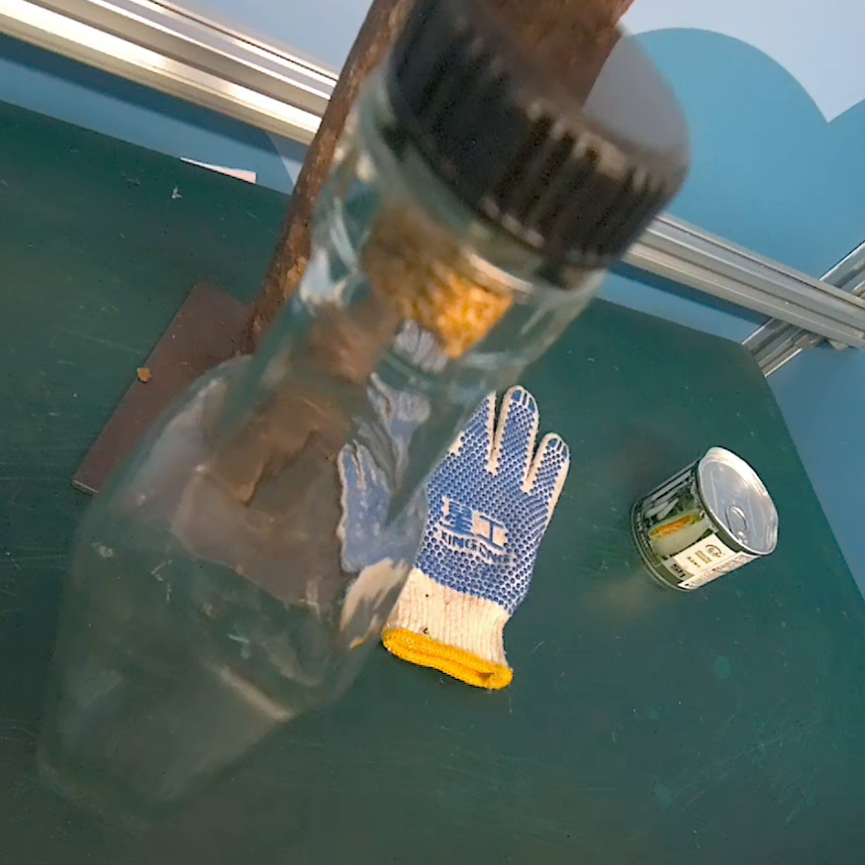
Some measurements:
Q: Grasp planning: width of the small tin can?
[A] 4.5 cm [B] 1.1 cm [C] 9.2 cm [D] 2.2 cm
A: [C] 9.2 cm
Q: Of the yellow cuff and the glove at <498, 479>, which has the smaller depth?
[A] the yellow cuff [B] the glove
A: [A] the yellow cuff
